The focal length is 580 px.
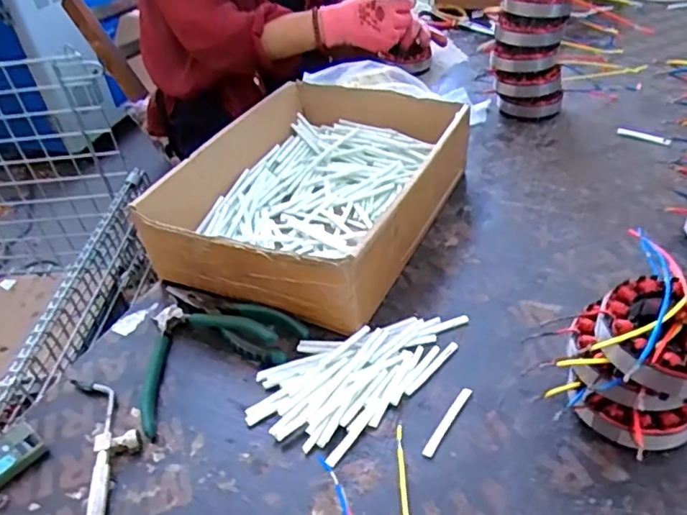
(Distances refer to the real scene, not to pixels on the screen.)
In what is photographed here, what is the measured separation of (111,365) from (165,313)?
0.07 m

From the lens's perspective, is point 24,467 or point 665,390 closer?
point 665,390

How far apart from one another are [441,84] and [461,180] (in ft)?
0.99

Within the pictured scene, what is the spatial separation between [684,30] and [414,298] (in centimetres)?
79.0

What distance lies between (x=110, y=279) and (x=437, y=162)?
2.334 feet

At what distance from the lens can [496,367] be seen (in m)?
0.47

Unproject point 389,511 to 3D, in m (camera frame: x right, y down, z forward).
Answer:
(0.031, 0.171, 0.387)

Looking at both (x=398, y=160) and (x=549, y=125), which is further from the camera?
(x=549, y=125)

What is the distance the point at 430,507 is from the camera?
38.5cm

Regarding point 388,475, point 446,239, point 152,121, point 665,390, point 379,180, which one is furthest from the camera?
point 152,121

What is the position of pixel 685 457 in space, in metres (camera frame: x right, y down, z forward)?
(0.234, 0.136, 0.394)

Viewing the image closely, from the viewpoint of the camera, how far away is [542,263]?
56.6cm

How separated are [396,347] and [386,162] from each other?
0.904 feet

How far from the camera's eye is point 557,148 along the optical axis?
2.396 ft

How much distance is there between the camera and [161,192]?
1.851ft

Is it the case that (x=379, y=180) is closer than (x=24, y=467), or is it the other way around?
(x=24, y=467)

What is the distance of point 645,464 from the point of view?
1.287 feet

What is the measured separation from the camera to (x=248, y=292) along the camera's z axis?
0.53 metres

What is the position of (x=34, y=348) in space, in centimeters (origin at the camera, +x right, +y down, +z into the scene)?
(-44.7, 13.2, 83.4)

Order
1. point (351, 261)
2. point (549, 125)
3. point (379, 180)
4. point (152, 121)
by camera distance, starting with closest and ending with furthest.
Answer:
1. point (351, 261)
2. point (379, 180)
3. point (549, 125)
4. point (152, 121)

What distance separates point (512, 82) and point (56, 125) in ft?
3.01

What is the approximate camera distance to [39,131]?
116.3 cm

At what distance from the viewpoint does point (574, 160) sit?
0.71 meters
